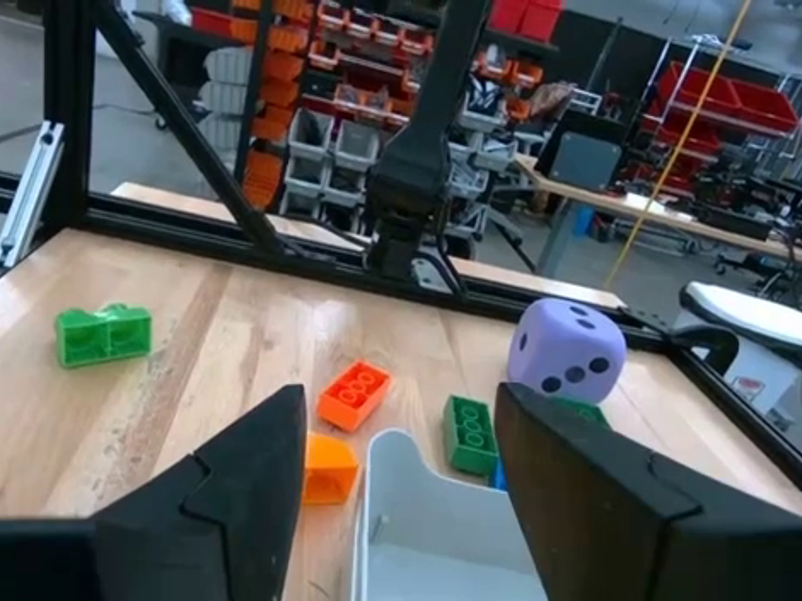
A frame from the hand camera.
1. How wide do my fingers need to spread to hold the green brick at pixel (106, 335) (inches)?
approximately 1.4 in
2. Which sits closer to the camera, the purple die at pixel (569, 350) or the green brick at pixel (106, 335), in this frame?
the green brick
